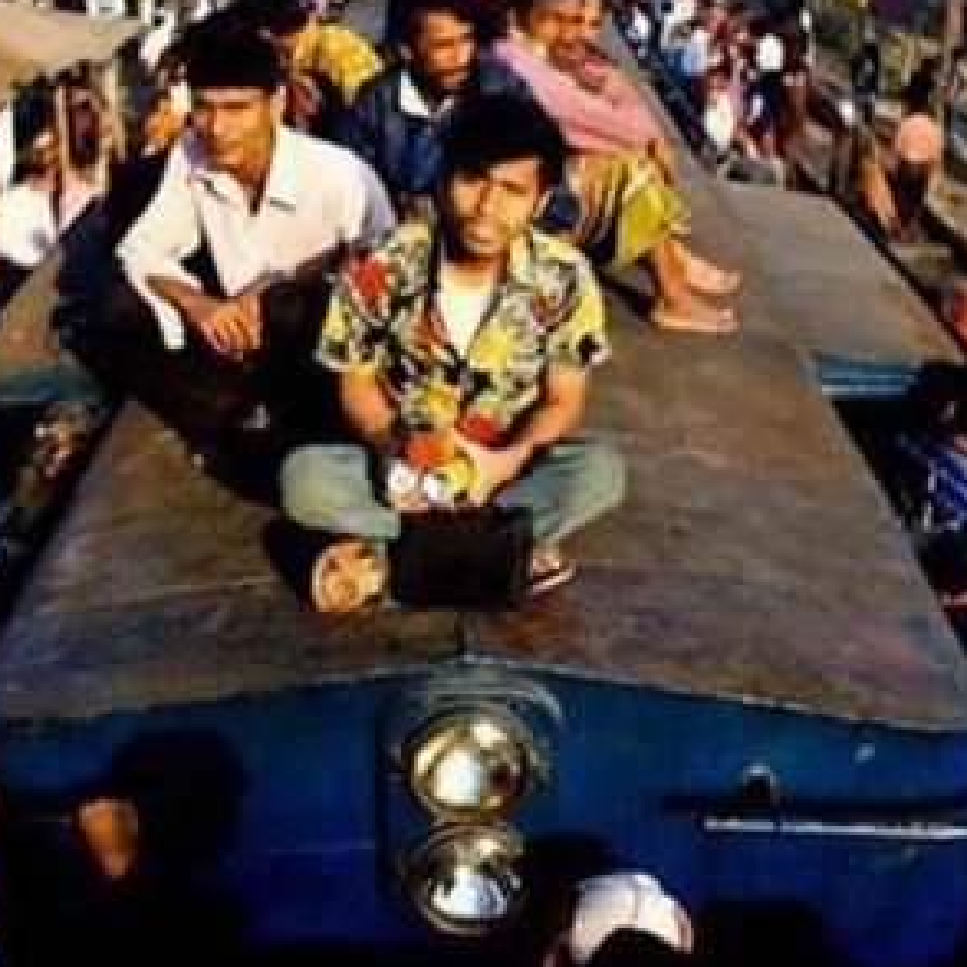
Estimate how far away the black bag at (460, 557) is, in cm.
365.2
